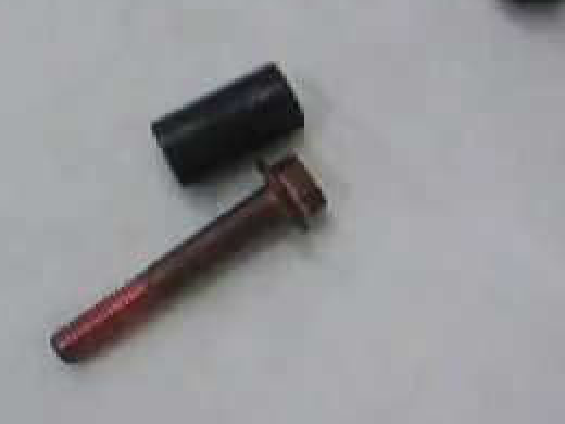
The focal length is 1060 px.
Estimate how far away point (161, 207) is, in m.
0.27
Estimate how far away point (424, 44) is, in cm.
26.9
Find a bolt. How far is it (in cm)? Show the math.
Pixel: (287, 198)
Edges: (63, 326), (311, 178)
Span in pixels = sqrt((311 - 63)^2 + (326 - 178)^2) = 289 px
Actual span ≈ 7.1 cm
Distance = focal length * actual span / span in pixels = 1060 * 7.1 / 289 = 26.0 cm
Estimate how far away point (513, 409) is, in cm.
25.7
